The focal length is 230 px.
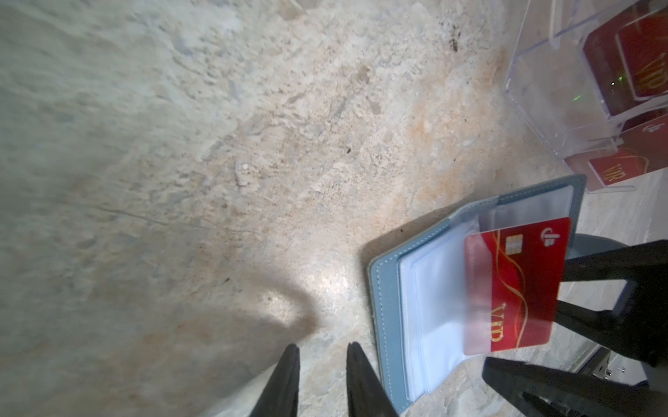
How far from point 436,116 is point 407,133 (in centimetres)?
2.2

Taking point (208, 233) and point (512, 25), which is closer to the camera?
point (208, 233)

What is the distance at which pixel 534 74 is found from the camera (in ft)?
0.49

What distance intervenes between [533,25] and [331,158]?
159 millimetres

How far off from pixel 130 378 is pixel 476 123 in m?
0.19

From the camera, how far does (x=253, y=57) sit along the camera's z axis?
7.6 cm

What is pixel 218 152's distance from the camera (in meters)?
0.08

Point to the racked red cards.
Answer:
(643,65)

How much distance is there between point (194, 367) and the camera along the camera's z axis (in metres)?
0.08

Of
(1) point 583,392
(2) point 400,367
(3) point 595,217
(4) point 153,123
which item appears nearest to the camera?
(4) point 153,123

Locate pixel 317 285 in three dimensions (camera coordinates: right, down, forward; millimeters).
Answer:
(-2, 26, 102)

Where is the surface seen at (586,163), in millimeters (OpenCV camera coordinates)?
(221, -47, 195)

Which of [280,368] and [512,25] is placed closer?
[280,368]

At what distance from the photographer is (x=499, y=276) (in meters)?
0.14

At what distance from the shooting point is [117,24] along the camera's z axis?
0.06 m

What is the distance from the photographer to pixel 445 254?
130mm

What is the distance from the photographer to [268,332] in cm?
9.5
